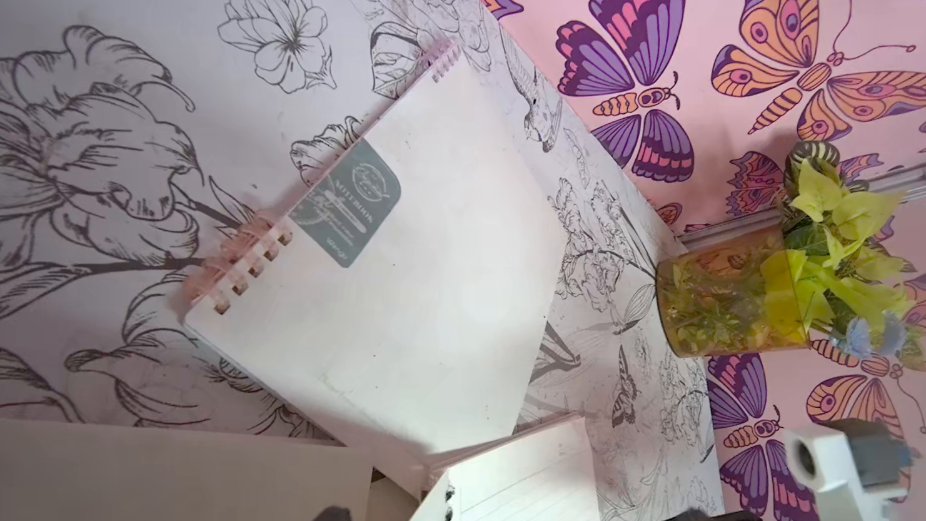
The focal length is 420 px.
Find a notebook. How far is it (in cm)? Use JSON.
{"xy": [377, 303], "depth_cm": 21.1}
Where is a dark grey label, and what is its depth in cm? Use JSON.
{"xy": [344, 209], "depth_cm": 20.7}
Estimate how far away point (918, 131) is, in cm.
58.0
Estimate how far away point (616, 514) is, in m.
0.39
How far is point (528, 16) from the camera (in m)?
0.42
